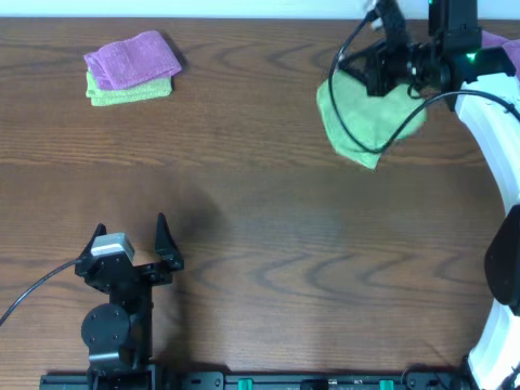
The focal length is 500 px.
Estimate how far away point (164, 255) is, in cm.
70.4
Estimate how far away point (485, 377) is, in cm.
64.8
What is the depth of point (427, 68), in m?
0.673
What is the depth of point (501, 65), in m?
0.580
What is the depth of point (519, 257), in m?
0.472
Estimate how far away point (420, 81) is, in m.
0.694
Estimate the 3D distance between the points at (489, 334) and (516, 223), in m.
0.217
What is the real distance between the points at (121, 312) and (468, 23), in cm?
55.5
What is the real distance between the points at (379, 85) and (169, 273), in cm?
40.8
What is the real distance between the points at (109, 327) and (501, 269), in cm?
44.6
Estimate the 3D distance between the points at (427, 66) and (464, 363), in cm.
42.2
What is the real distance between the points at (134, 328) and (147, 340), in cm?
6.5
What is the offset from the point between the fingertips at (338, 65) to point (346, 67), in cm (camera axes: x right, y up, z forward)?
1.1, -0.6, -0.9
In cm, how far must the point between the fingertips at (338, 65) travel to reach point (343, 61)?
1.8
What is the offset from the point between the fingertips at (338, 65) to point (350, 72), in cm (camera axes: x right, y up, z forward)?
1.7, -1.4, -1.5
